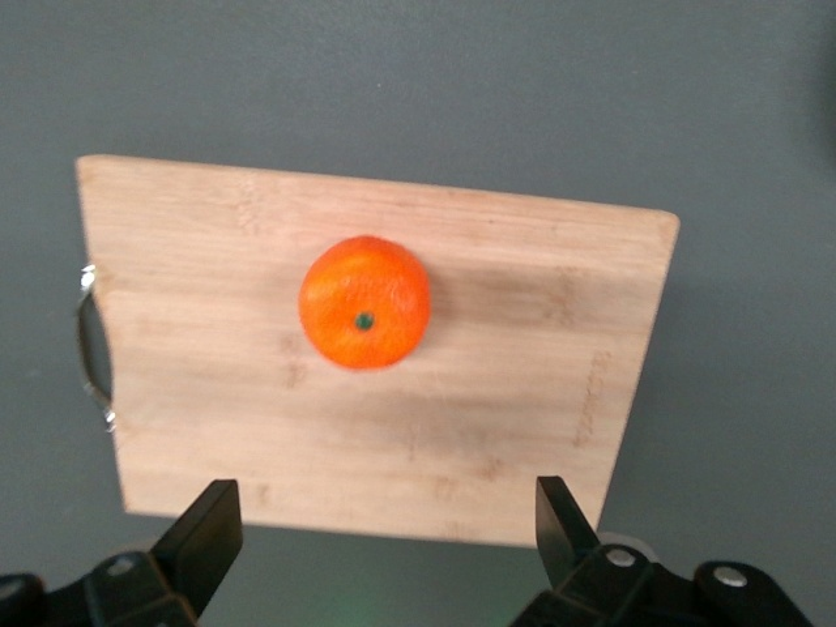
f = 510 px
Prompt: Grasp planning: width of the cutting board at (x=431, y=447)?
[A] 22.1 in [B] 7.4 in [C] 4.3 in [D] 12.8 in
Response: D

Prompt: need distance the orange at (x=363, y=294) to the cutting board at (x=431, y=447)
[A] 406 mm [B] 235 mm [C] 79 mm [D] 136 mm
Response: D

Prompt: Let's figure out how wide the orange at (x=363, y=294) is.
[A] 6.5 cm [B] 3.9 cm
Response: A

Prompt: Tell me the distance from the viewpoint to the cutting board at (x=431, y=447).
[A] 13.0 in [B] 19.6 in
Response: A

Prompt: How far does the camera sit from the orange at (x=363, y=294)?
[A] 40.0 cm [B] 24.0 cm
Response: B

